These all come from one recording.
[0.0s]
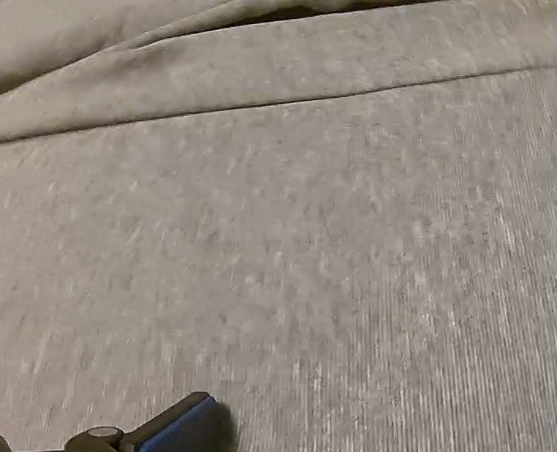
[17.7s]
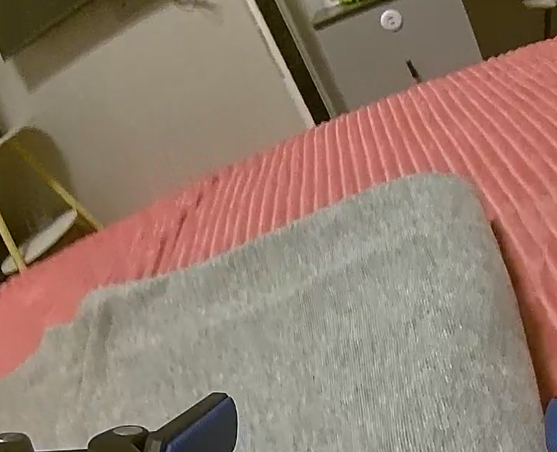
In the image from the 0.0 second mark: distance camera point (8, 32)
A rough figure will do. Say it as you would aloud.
thirty centimetres
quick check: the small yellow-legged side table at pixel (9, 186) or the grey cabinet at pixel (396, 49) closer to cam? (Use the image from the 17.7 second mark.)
the grey cabinet
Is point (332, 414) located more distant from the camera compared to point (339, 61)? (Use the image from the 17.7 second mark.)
no
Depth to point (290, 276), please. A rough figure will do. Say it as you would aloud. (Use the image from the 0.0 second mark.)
sixteen centimetres
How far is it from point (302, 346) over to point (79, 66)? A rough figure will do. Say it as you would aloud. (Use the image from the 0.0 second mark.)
eighteen centimetres
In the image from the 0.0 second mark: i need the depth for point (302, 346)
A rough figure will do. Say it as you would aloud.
fifteen centimetres
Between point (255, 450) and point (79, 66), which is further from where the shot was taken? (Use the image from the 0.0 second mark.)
point (79, 66)
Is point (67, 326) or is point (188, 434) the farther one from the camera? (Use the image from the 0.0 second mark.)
point (67, 326)
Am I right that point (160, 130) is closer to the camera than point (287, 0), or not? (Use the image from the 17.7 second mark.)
no
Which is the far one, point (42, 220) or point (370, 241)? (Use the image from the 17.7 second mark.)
point (42, 220)
